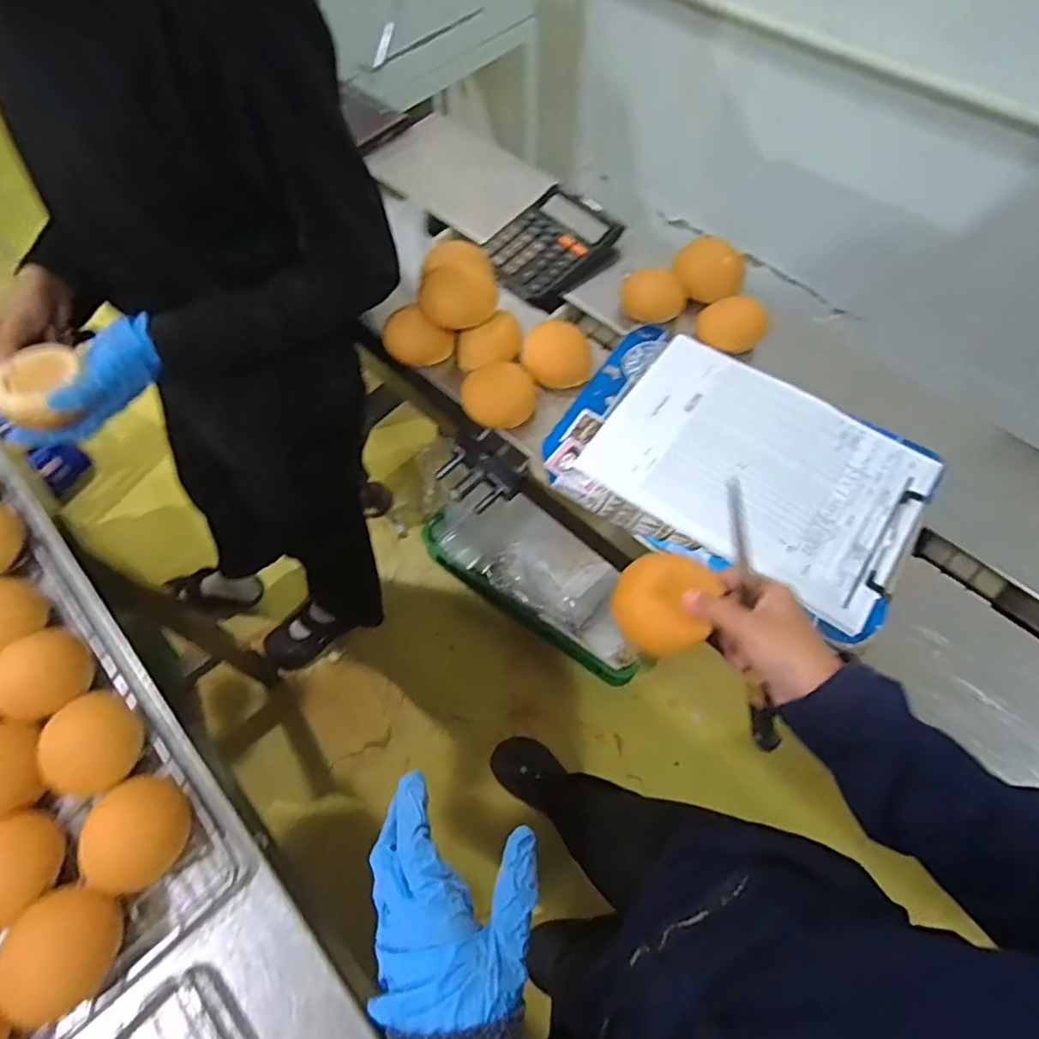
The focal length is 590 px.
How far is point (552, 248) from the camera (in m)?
0.71
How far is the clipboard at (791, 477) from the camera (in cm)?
59.7
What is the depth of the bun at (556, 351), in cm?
64.1
